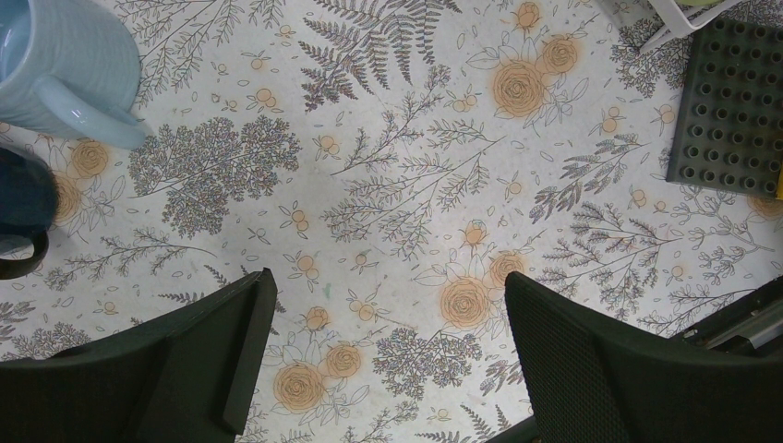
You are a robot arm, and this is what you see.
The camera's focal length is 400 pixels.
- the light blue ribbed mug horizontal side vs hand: left
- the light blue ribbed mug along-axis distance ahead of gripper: 15 cm
